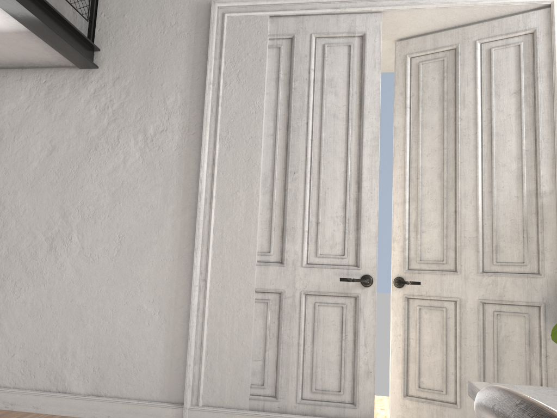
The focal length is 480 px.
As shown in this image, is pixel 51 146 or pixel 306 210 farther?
pixel 51 146

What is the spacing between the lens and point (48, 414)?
3.23 metres

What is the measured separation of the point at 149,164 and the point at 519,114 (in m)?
2.52

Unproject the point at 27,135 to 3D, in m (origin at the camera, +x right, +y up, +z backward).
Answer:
(-1.87, 0.58, -3.59)

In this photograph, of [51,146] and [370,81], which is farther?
[51,146]

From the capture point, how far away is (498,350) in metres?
3.04

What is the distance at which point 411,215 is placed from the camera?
11.3 ft

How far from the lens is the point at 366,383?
9.83ft

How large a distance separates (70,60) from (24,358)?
2118 millimetres

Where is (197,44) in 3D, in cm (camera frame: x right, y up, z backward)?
(-59, 121, -347)

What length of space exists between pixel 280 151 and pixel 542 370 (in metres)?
2.12

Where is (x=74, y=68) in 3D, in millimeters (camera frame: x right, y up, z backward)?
(-1522, 1082, -3604)

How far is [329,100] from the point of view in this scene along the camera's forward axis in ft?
10.8

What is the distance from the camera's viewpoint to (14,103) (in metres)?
3.64

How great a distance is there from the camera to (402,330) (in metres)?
3.35

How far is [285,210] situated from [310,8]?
4.66ft

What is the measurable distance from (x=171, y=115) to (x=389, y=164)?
4046 centimetres

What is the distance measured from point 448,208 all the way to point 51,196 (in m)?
2.81

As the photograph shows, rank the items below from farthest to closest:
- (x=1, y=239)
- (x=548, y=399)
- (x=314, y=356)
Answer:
(x=1, y=239), (x=314, y=356), (x=548, y=399)

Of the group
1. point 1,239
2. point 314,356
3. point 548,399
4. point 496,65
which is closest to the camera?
point 548,399

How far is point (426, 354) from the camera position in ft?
10.7

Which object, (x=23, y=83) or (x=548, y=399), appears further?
(x=23, y=83)

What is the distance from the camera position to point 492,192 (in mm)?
3176
